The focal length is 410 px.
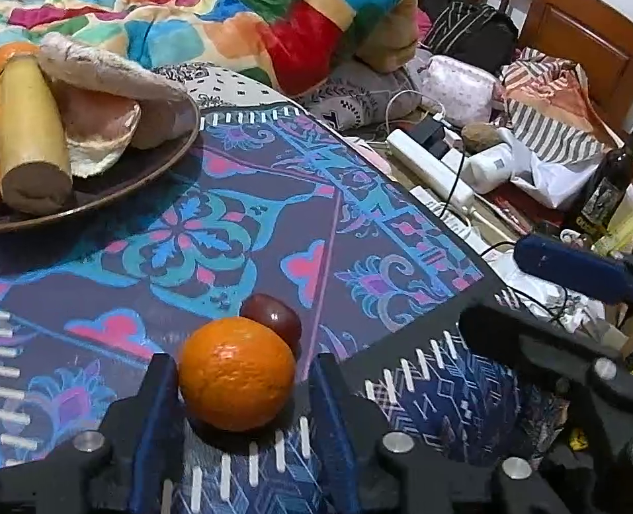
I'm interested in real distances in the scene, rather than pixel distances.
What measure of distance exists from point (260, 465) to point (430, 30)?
1223 mm

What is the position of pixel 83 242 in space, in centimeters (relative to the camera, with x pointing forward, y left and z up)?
(16.7, 10.7, 0.7)

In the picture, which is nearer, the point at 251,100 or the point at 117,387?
the point at 117,387

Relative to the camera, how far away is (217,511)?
10.2cm

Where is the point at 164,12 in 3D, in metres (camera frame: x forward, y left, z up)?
(0.562, 0.238, 0.418)

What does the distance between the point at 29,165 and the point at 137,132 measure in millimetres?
75

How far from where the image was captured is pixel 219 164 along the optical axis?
23.2cm

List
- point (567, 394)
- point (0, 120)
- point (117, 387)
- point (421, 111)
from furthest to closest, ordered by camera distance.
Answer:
point (421, 111) > point (0, 120) > point (117, 387) > point (567, 394)

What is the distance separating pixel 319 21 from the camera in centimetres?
56.9

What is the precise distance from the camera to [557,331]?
100 millimetres

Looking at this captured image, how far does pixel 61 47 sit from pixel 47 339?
15.0 centimetres

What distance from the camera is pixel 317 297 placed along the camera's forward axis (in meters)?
0.178

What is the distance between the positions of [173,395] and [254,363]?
0.081ft

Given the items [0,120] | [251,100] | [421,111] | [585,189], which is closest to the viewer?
[0,120]

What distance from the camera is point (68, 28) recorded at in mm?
494

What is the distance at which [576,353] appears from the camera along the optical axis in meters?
0.095

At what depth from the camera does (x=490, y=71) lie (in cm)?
91.5

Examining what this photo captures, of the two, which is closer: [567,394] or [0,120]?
[567,394]

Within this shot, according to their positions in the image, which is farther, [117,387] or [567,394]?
[117,387]

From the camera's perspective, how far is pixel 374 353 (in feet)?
0.530

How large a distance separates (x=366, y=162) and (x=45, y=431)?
23.9 centimetres

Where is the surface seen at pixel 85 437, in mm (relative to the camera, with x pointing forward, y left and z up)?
(67, 46, -37)

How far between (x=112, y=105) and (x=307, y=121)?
5.92 inches
